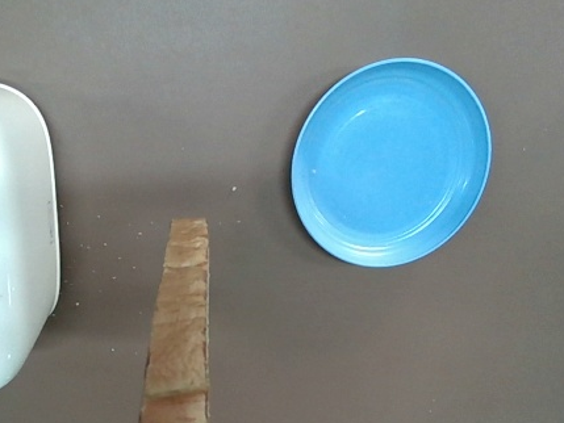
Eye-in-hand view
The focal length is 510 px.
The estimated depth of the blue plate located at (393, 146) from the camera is 50 centimetres.
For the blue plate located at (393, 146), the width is 20 centimetres.
